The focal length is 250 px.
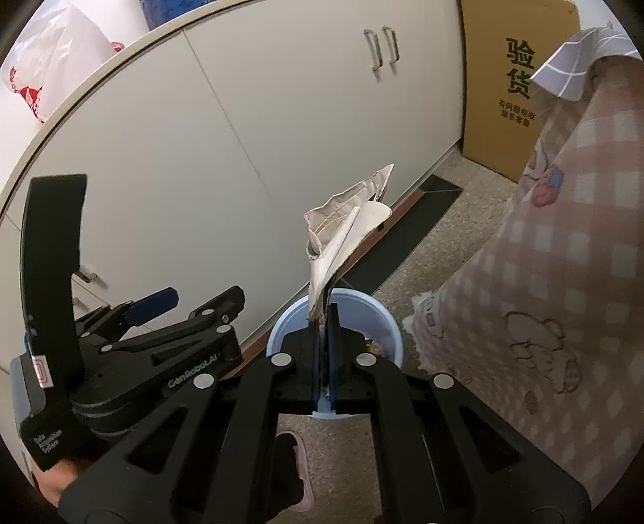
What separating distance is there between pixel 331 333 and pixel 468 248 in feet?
2.58

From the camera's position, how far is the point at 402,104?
1.874ft

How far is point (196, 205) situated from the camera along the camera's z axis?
1.232ft

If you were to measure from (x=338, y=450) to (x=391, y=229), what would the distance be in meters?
0.72

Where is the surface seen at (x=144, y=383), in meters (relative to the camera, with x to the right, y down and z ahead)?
(-0.065, 0.049, 0.063)

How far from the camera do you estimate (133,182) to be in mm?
277

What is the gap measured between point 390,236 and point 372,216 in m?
0.74

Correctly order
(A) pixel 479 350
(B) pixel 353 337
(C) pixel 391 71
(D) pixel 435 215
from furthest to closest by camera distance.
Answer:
1. (D) pixel 435 215
2. (C) pixel 391 71
3. (A) pixel 479 350
4. (B) pixel 353 337

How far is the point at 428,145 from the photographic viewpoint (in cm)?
77.5

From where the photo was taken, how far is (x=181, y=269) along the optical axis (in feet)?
1.37

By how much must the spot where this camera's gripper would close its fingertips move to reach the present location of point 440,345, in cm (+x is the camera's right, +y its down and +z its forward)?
(13.2, 7.3, 11.4)

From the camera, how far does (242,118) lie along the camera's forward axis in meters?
0.35

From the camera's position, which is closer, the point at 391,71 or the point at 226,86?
the point at 226,86

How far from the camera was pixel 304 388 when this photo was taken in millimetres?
68

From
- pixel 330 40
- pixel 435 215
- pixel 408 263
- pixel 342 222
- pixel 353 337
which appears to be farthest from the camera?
pixel 435 215

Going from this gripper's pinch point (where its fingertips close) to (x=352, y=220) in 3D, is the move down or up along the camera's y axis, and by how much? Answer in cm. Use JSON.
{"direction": "up", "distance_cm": 5.0}

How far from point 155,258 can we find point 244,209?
0.633ft

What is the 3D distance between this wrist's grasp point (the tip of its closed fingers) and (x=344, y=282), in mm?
665

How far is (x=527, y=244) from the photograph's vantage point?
95mm

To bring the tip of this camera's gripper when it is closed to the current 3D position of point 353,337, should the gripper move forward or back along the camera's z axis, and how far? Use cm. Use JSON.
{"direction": "back", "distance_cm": 3.5}

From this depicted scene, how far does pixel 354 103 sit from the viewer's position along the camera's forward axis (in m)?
0.47

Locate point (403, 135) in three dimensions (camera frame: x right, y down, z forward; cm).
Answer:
(23.6, -33.2, 64.9)

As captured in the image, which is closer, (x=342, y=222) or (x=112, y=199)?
(x=342, y=222)

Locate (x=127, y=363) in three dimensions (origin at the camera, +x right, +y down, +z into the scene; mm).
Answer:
(-74, 43, 65)

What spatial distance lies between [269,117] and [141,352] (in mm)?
402

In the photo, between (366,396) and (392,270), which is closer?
(366,396)

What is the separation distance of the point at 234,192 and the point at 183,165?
0.11m
